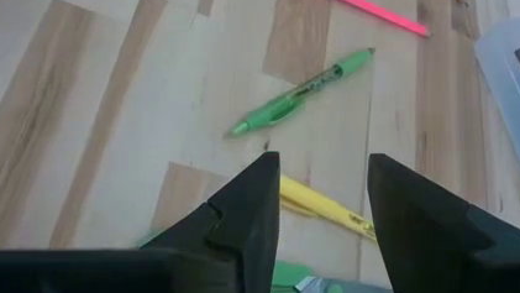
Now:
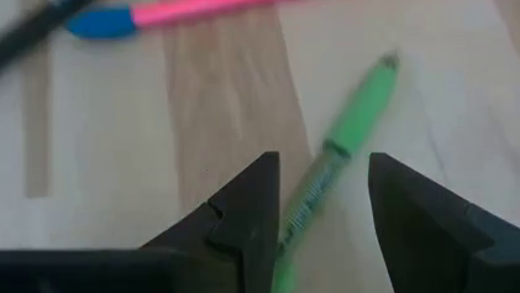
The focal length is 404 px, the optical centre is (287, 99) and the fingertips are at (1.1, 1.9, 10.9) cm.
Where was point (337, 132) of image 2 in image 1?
[340, 63]
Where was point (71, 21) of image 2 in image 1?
out of view
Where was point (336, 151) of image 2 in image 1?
[336, 69]
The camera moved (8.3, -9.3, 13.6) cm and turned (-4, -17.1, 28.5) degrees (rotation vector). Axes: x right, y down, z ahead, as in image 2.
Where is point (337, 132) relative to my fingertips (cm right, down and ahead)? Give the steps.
Match in image 1: (340, 63)
Lens distortion: small
Without the rotation = (340, 63) rotated by (4, 17.1, -28.5) degrees = (433, -23)
Disparity in y = -23 - 132 = -155 px
Pixels from centre = -23 - 99 = -122 px
Depth = (focal length * move down - pixels from centre * move ahead) / disparity = (404 * (-9.3) - (-122) * 13.6) / (-155) = (-3757.2 - (-1659.2)) / (-155) = -2098 / (-155) = 13.5 cm
Right of the camera = (x - centre x) * depth / focal length = (337 - 287) * 13.5 / 404 = 1.7 cm
Down from the camera = (y - centre y) * depth / focal length = (132 - 99) * 13.5 / 404 = 1.1 cm
From the fingertips = (right, down, depth) - fingertips = (1.7, 1.1, 13.5) - (1.1, 1.9, 10.9) = (0.6, -0.8, 2.6) cm
Between the fingers? no
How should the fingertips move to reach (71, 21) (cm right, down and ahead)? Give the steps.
Match in image 1: out of view, so can't triangulate
Depth by eye: about 15.3 cm
Right of the camera = (x - centre x) * depth / focal length = (71 - 287) * 15.3 / 404 = -8.2 cm
Down from the camera = (y - centre y) * depth / focal length = (21 - 99) * 15.3 / 404 = -3.0 cm
From the fingertips = (right, down, depth) - fingertips = (-8.2, -3.0, 15.3) - (1.1, 1.9, 10.9) = (-9.3, -4.9, 4.4) cm
Between the fingers? no
